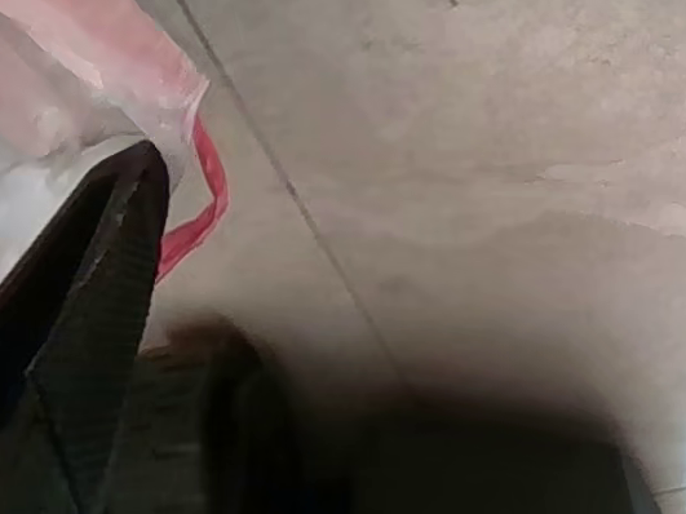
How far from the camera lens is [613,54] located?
14.44 inches

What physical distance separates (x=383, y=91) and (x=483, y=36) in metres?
0.053

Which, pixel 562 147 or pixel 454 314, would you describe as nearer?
pixel 562 147

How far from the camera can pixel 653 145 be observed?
402 mm

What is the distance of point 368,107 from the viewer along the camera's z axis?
393 mm

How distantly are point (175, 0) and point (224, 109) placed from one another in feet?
0.191

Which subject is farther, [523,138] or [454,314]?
[454,314]

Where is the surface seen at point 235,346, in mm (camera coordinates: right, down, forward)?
(-62, 52, 498)

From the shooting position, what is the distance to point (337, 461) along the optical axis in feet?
2.015

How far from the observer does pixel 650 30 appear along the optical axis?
0.357m

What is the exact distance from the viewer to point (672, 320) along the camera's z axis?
19.51 inches

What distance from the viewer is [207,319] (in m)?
0.505

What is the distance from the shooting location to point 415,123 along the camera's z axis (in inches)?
15.69

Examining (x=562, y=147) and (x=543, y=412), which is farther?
(x=543, y=412)

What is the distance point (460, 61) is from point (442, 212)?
94mm

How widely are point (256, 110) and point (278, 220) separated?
72 mm

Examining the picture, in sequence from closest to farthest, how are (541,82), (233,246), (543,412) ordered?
(541,82)
(233,246)
(543,412)

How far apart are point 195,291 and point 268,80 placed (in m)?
0.154

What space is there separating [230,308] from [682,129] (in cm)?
27.1

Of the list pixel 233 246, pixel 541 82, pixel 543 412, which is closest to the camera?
pixel 541 82

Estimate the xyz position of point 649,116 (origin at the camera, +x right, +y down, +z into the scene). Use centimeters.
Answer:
(14.8, -6.8, 39.1)

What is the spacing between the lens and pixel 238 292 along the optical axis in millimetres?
489

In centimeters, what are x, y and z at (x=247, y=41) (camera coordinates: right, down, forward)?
(-4.2, -9.6, 36.9)
